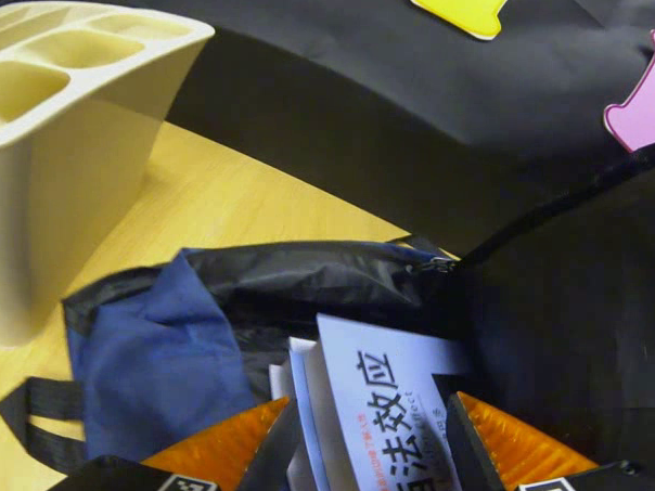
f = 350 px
| deeper of the surface at <509, 185> and the surface at <300, 63> | the surface at <509, 185> |
| camera-to-surface at <471, 430> distance | 9.5cm |
| viewer distance to the surface at <255, 68> | 40.4cm |
| the surface at <535, 166> camera range | 43.1cm |
